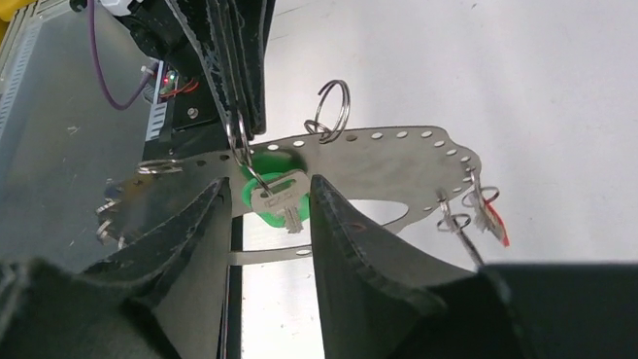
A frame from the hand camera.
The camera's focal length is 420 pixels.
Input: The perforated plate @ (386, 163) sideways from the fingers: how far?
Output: 1.7 in right
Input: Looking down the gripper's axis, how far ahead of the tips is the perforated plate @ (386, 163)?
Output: 0.4 in
